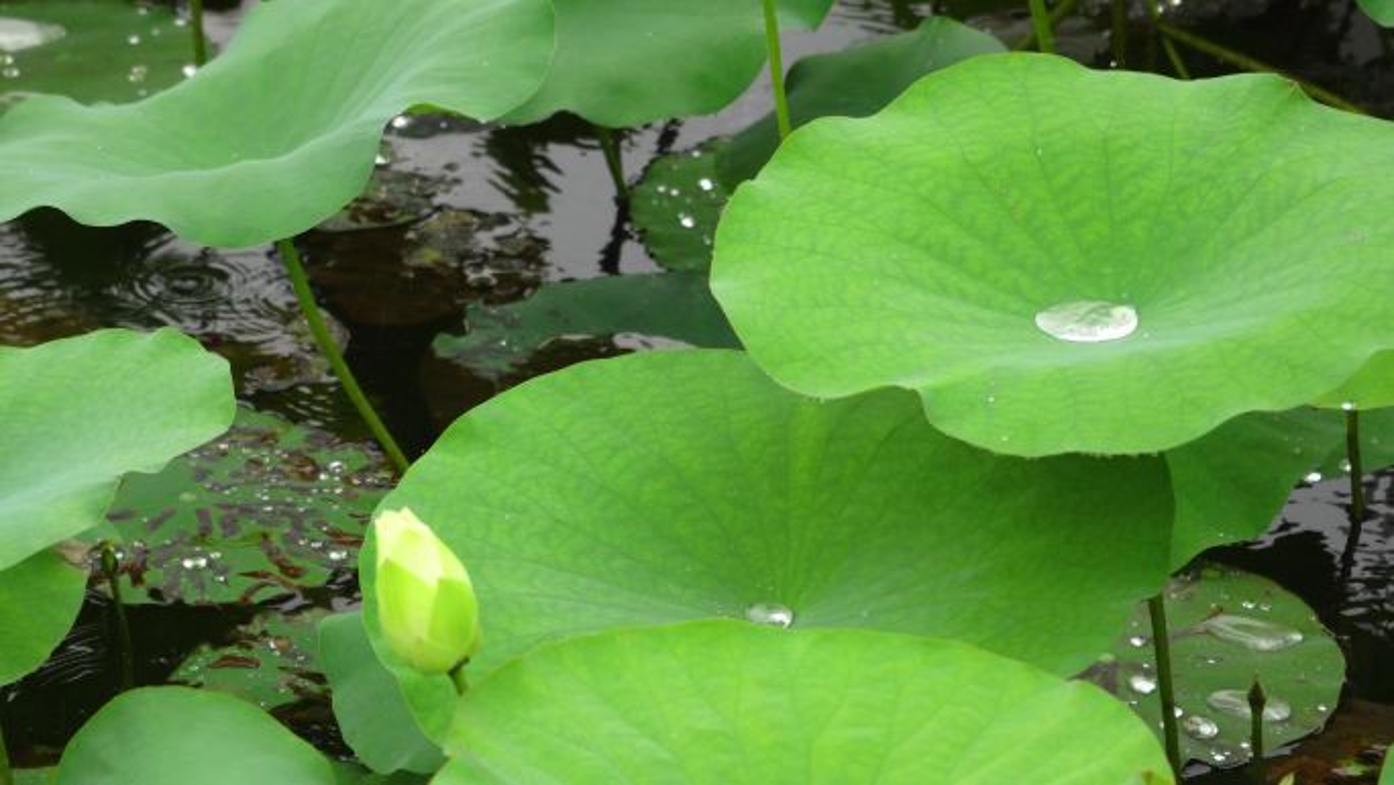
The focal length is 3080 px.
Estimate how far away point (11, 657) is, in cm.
188.7
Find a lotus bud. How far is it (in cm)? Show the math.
Pixel: (424, 596)
Opposite edges: (394, 512), (451, 671)
Size in pixels = √((451 − 394)² + (671 − 512)²) = 169 px
Physical size ≈ 8.6 cm
Distance from the camera = focal length × physical size / size in pixels = 3080 × 8.6 / 169 = 156.7 cm
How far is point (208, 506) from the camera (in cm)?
225.2
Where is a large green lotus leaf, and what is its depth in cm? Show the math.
Pixel: (775, 516)
Opposite edges: (402, 480), (1166, 553)
Size in pixels = √((1166 − 402)² + (553 − 480)²) = 767 px
Physical size ≈ 45.7 cm
Distance from the camera = focal length × physical size / size in pixels = 3080 × 45.7 / 767 = 183.5 cm
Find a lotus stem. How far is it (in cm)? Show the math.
Pixel: (337, 355)
Opposite edges: (278, 241), (400, 472)
Size in pixels = √((400 − 278)² + (472 − 241)²) = 261 px
Physical size ≈ 18.7 cm
Distance from the camera = focal length × physical size / size in pixels = 3080 × 18.7 / 261 = 220.7 cm
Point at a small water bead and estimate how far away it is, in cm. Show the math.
Pixel: (1087, 321)
Opposite edges: (1036, 321), (1136, 321)
Size in pixels = 1136 − 1036 = 100 px
Physical size ≈ 5.9 cm
Distance from the camera = focal length × physical size / size in pixels = 3080 × 5.9 / 100 = 181.7 cm
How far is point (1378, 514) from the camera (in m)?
2.261
